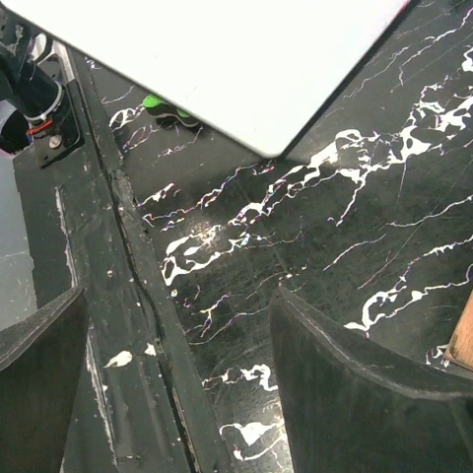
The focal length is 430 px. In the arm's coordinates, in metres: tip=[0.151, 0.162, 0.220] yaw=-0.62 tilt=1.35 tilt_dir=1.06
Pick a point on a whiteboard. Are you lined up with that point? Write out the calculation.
Whiteboard: at (247, 61)
Going straight down, the gripper lands at: (295, 374)
Error right in the picture ~ 0.016 m (measured parallel to the ground, though from here the point appears left of the landing spot)
Error up in the picture ~ 0.210 m
Picture right, in the arm's axes = (cos(yaw), sin(yaw)) = (cos(-0.62), sin(-0.62)) = (0.814, -0.581)
Picture up, in the arm's axes = (-sin(yaw), cos(yaw)) = (0.581, 0.814)
Move = error right * picture right + error up * picture up = 0.016 * (0.814, -0.581) + 0.210 * (0.581, 0.814) = (0.135, 0.162) m
New position = tip + move = (0.151, 0.162) + (0.135, 0.162) = (0.286, 0.324) m
Length of the move = sqrt(0.135**2 + 0.162**2) = 0.211 m
Lined up (within 0.02 m)? 0.211 >= 0.02, so no
